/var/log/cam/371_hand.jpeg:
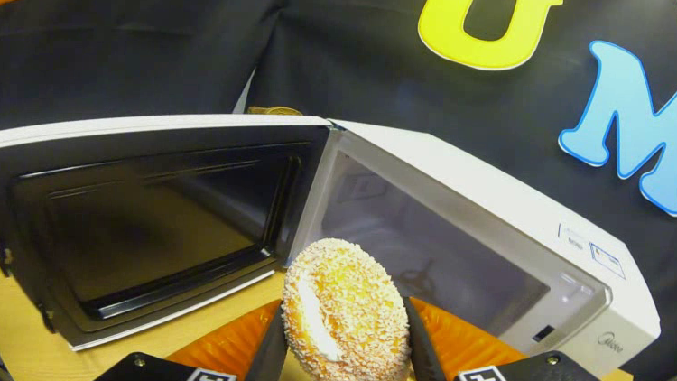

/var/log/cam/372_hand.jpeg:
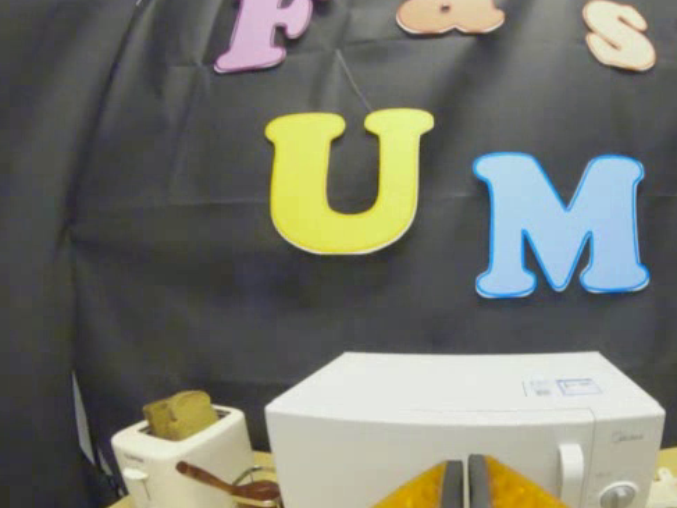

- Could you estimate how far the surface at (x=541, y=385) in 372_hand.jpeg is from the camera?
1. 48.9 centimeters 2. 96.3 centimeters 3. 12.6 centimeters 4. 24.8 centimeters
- 1
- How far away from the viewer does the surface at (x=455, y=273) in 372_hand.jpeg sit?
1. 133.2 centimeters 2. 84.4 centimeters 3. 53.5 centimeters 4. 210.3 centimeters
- 2
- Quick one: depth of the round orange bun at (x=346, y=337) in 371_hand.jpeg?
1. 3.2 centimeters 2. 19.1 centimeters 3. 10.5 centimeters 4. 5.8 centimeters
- 3
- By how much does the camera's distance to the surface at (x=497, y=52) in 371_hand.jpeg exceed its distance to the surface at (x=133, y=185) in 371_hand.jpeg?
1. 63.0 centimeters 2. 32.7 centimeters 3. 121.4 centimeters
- 2
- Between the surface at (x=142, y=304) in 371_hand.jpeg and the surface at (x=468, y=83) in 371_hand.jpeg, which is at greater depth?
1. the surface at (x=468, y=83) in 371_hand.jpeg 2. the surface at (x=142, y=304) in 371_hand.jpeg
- 1
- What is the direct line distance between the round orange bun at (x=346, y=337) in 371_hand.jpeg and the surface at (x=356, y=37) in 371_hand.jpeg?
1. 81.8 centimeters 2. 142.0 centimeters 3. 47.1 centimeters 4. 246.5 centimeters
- 1
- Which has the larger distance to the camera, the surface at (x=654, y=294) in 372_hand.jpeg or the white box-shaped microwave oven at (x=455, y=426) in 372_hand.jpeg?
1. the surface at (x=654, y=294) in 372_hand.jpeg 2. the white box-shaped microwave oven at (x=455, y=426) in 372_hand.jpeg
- 1
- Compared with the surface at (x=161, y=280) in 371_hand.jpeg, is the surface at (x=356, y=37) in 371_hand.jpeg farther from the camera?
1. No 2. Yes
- 2
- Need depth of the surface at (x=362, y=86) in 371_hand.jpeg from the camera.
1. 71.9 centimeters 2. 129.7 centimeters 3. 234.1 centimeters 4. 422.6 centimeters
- 1
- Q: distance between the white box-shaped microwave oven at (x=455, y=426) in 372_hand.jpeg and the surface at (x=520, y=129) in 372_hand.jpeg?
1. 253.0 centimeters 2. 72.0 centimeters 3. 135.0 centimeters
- 2
